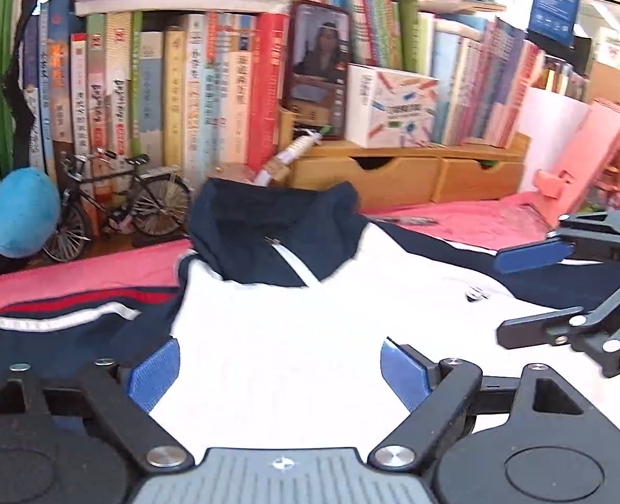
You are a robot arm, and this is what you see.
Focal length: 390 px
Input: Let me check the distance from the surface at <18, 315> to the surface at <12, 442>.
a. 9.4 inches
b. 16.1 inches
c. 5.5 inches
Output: a
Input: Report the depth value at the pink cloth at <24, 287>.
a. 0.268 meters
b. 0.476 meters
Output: a
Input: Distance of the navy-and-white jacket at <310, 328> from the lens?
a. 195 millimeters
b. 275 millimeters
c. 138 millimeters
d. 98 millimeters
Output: b
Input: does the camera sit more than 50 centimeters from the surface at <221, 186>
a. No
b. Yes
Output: a
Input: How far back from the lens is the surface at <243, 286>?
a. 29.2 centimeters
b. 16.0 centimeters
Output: a
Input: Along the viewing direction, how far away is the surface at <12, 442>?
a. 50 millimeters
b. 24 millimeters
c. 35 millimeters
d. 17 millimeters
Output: a
